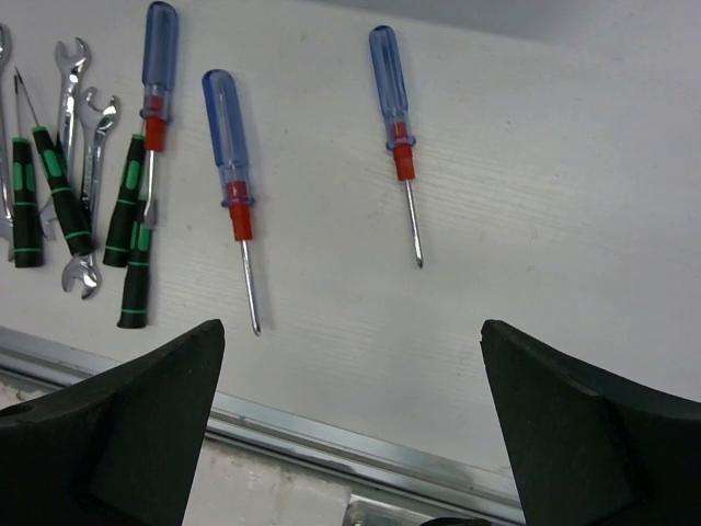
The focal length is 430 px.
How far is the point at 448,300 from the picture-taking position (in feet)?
0.981

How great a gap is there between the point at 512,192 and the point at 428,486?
0.215 m

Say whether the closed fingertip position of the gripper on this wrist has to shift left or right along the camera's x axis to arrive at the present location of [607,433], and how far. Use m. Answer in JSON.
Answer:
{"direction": "right", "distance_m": 0.046}

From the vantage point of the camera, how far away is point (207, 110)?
0.297 meters

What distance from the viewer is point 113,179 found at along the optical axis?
0.320m

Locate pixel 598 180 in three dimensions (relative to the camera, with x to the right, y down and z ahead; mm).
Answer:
(162, -57, 286)

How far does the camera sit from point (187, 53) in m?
0.309

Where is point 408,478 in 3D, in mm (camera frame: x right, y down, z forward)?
(38, 153, 308)

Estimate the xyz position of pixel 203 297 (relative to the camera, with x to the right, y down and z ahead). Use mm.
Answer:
(-112, 23, 316)

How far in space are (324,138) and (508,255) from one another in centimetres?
15.1

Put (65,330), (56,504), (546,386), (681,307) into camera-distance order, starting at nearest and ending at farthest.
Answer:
(56,504)
(546,386)
(681,307)
(65,330)

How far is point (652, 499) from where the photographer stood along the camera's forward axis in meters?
0.065

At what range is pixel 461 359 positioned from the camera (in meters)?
0.300

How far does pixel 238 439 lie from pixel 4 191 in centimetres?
26.0

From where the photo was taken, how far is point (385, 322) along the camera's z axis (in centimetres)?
30.4

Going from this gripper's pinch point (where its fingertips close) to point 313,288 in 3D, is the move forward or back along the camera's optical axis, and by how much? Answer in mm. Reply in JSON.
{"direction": "forward", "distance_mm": 159}

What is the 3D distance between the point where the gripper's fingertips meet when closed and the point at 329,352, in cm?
16.6

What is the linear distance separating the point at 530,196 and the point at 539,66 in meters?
0.087

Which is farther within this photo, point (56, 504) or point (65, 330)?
point (65, 330)

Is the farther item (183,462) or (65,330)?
(65,330)

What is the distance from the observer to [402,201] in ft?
0.982

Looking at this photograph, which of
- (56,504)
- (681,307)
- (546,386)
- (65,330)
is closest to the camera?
(56,504)

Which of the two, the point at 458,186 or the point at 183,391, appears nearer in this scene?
the point at 183,391

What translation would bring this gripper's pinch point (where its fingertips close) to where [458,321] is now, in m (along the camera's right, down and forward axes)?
(0.073, 0.015, 0.150)

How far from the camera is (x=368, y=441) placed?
1.015 feet

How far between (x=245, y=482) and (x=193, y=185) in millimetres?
220
